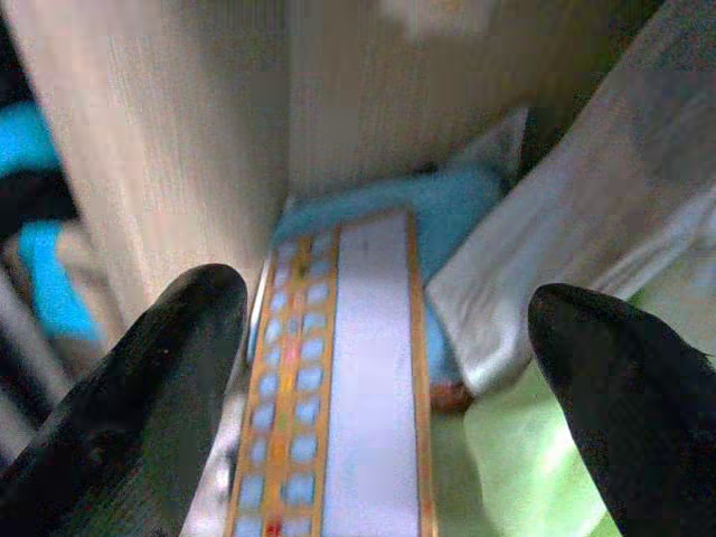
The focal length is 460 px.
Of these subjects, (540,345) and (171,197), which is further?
(171,197)

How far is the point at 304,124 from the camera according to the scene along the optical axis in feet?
1.934

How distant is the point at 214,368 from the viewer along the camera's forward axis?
8.2 centimetres

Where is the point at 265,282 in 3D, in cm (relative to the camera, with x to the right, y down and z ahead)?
(-11.1, 1.6, 52.7)

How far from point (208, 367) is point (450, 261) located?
1.341ft

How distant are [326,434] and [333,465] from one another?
0.028 metres

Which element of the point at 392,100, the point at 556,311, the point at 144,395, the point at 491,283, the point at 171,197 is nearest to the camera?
the point at 144,395

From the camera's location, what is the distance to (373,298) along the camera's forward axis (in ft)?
1.554

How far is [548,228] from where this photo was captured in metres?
0.402

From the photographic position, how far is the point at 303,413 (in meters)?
0.428

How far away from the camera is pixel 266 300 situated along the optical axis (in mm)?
511

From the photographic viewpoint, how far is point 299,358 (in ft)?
1.505

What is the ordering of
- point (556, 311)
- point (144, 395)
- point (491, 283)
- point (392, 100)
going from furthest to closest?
point (392, 100)
point (491, 283)
point (556, 311)
point (144, 395)

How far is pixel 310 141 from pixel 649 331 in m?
0.574

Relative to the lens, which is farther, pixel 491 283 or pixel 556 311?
pixel 491 283

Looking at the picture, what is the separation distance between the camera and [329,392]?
17.00 inches

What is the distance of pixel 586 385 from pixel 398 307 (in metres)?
0.380

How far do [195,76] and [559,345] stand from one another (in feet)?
1.056

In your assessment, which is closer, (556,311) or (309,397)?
(556,311)

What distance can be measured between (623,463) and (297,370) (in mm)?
400

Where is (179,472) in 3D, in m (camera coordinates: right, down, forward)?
(-0.028, 0.031, 0.070)

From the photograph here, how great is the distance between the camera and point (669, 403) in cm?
6.1

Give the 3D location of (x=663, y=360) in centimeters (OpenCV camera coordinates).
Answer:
(4.3, 1.3, 6.5)
